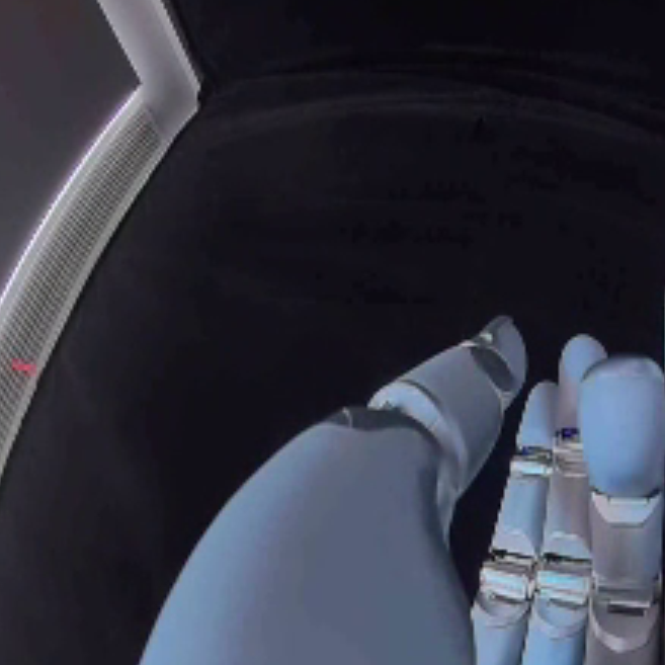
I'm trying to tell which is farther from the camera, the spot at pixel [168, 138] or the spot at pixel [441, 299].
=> the spot at pixel [168, 138]
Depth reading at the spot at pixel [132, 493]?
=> 0.808 meters
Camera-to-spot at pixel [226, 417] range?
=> 0.794 meters
